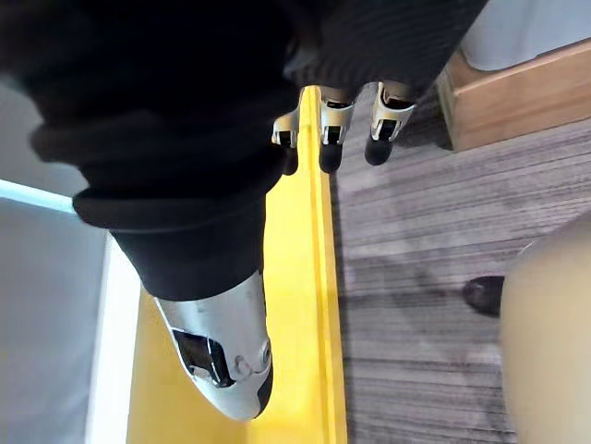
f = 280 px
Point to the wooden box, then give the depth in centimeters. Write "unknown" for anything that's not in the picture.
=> 525,87, 41.3 cm
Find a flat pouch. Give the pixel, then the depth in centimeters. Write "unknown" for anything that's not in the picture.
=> unknown
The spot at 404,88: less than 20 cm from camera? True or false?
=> true
